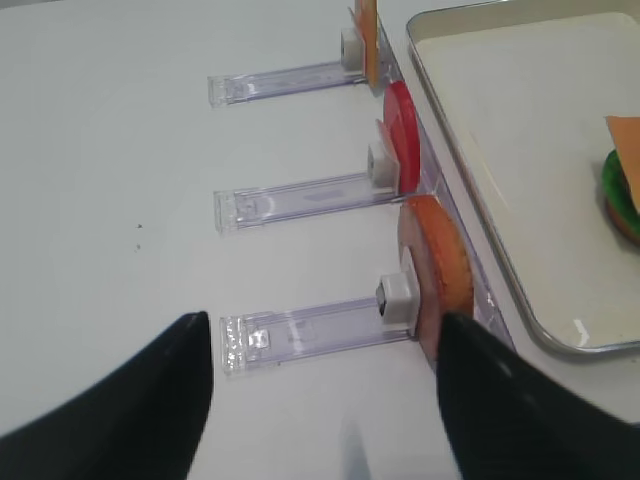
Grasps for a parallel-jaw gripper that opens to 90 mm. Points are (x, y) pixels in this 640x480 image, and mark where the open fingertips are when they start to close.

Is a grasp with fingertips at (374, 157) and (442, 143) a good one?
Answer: Yes

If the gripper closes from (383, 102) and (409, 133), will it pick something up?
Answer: No

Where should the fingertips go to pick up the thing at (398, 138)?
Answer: [[376, 138], [429, 130]]

